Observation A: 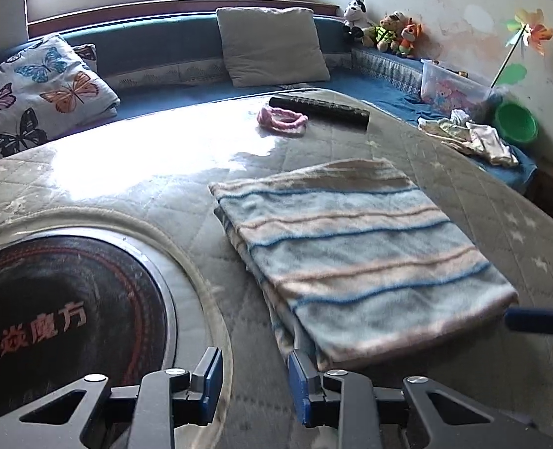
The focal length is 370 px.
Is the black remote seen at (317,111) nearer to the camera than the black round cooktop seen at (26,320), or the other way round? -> The black round cooktop
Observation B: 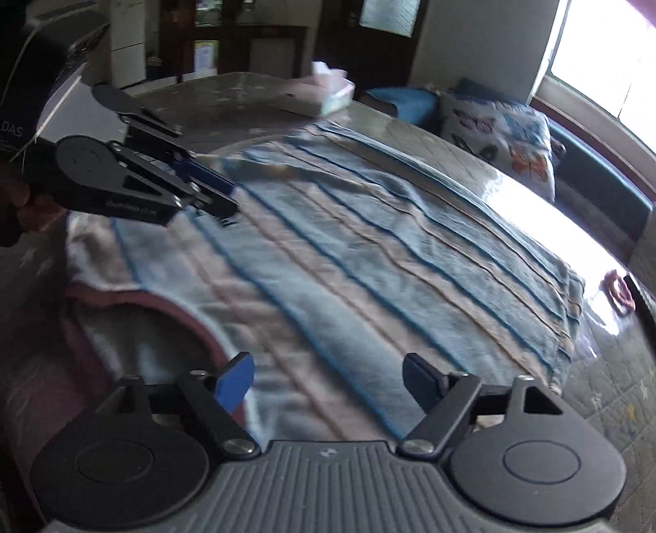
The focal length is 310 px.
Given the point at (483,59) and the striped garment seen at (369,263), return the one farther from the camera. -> The point at (483,59)
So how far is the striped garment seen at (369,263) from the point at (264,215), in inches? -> 4.0 in
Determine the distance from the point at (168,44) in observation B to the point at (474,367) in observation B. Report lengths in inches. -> 187.8 in
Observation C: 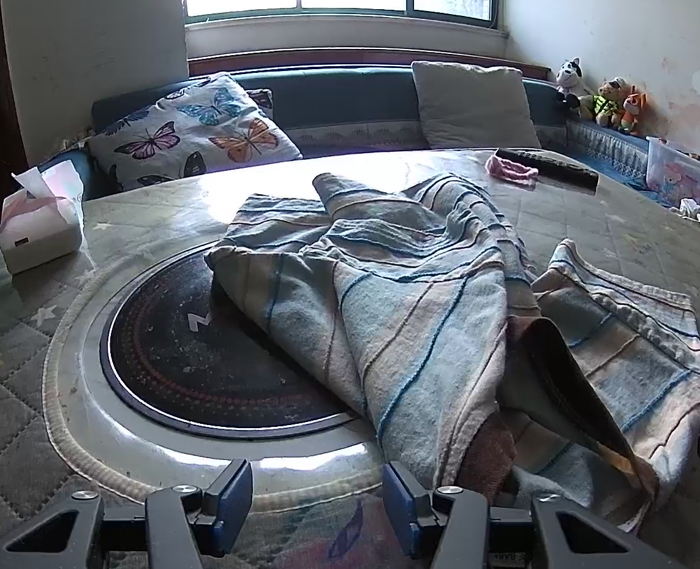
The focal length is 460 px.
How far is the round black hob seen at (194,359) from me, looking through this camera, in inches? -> 10.5 in
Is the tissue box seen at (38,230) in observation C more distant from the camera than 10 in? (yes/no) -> Yes
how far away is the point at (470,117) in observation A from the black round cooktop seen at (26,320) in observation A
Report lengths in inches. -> 74.5 in
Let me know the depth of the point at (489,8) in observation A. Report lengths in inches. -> 58.3 in
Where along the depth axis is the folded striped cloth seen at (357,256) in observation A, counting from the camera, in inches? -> 10.3 in
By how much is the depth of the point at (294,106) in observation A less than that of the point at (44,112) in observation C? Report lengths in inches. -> 37.4 in
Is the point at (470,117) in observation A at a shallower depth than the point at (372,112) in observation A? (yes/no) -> No
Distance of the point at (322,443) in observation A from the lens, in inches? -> 6.9 in
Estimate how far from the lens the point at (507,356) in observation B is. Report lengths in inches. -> 8.0 in
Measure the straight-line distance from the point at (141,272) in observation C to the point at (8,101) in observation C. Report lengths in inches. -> 72.8 in
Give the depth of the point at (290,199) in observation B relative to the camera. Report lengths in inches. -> 11.1 in
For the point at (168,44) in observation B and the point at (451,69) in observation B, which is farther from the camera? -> The point at (168,44) in observation B
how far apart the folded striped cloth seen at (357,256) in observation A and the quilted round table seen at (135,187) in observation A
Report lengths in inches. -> 9.4 in
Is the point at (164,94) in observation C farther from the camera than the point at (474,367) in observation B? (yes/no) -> Yes
